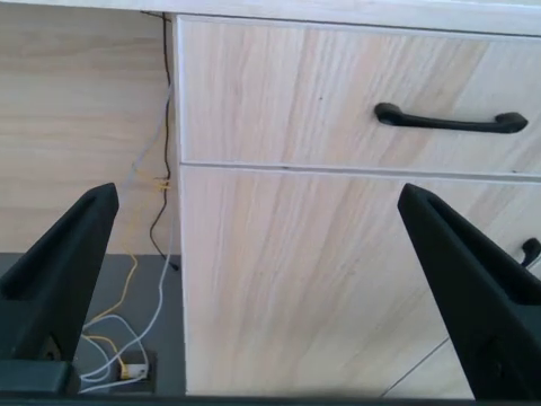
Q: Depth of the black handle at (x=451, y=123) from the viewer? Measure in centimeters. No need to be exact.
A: It's 32 centimeters away.
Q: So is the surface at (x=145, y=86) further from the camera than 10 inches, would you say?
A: Yep.
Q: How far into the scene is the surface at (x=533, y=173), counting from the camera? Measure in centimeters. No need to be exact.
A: 40 centimeters, roughly.
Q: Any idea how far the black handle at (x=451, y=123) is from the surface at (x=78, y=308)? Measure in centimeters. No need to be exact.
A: It comes to 31 centimeters.
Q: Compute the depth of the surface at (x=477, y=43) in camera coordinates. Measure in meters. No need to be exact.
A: It's about 0.28 meters away.
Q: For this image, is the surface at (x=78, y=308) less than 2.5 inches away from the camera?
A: Nope.
